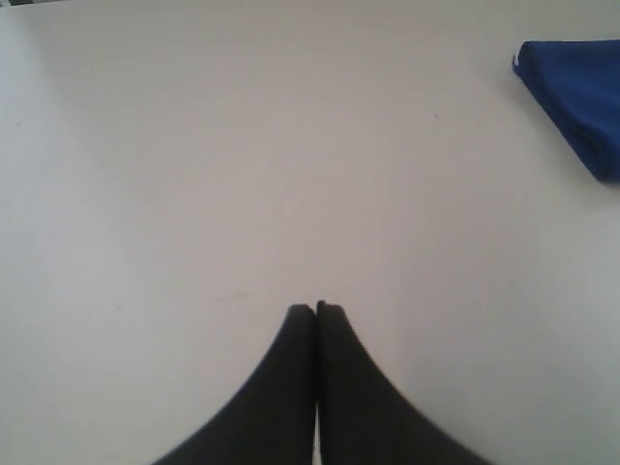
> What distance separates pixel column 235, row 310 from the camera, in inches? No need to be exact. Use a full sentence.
Relative to the camera, pixel column 235, row 310 sits at a depth of 11 in.
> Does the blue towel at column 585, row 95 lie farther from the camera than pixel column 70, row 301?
yes
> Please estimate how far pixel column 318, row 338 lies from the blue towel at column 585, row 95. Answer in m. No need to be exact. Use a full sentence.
Pixel column 318, row 338 and the blue towel at column 585, row 95 are 0.38 m apart.
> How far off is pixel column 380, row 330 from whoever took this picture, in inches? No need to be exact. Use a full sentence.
Relative to the camera, pixel column 380, row 330 sits at a depth of 10 in.
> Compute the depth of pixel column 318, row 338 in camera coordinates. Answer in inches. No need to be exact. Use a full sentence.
From the lens, pixel column 318, row 338 is about 4 in away.
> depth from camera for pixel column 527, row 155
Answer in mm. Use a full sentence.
The distance between the lens and pixel column 527, row 155 is 360 mm.
